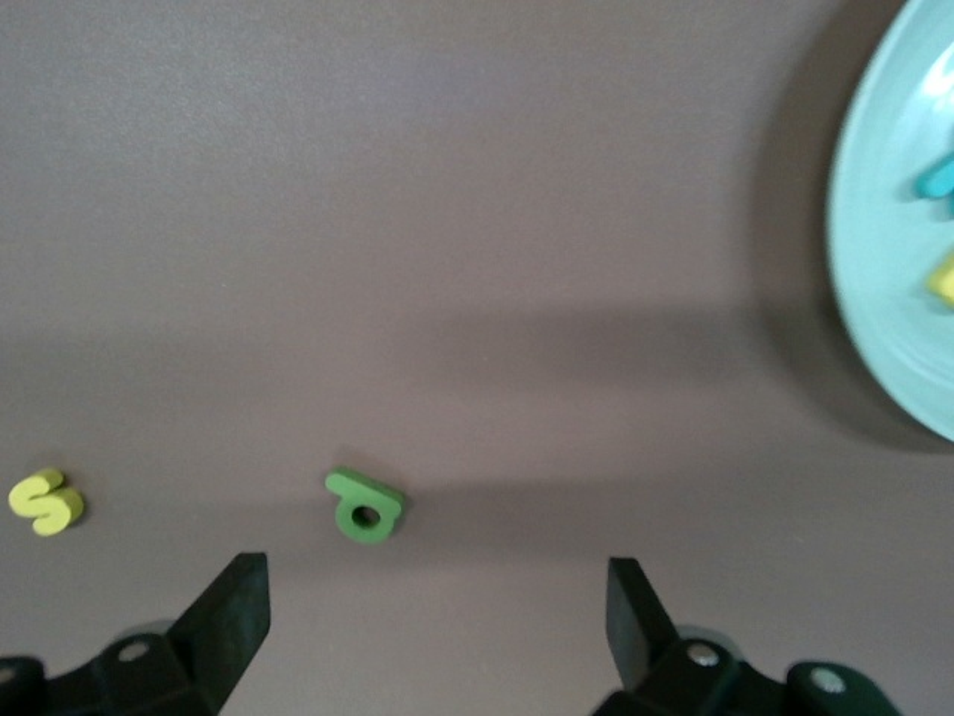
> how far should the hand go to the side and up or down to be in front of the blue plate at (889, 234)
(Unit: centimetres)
15.8cm right; 9.9cm up.
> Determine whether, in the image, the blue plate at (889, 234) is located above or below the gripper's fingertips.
Above.
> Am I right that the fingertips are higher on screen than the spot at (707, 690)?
Yes.
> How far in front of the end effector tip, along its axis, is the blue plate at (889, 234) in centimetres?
5.2cm.
